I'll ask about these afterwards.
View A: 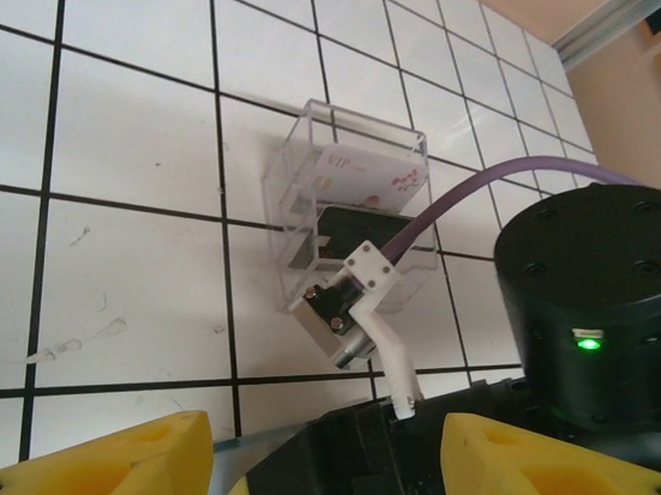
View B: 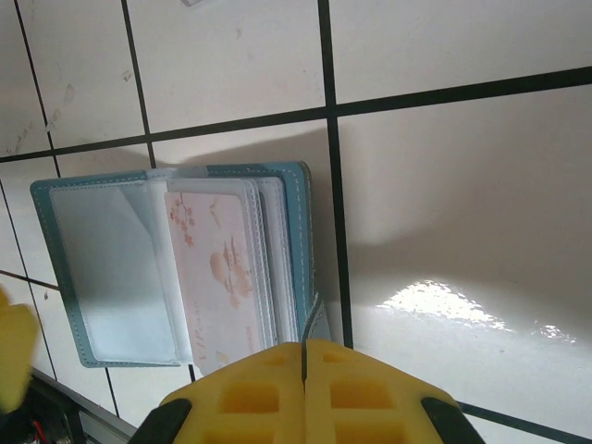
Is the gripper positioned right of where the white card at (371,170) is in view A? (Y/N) N
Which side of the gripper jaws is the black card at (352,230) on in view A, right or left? Right
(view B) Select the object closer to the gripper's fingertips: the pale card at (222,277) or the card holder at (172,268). The pale card
